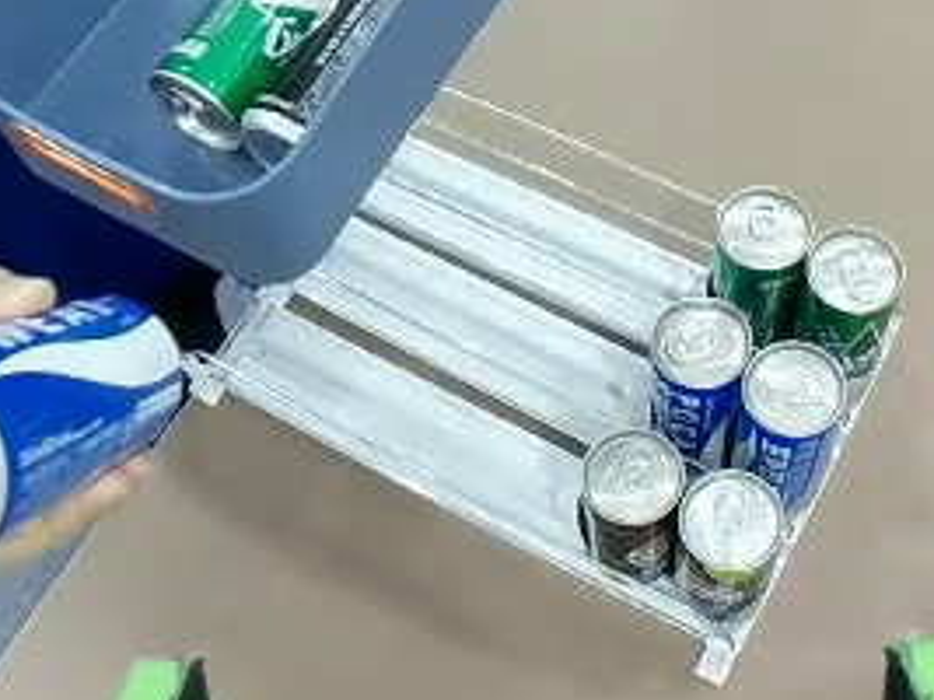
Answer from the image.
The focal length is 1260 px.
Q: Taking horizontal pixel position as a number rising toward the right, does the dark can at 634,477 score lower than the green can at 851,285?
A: yes
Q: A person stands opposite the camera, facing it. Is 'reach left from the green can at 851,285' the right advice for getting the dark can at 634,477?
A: no
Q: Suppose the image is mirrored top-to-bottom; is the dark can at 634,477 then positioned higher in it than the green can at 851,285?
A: yes
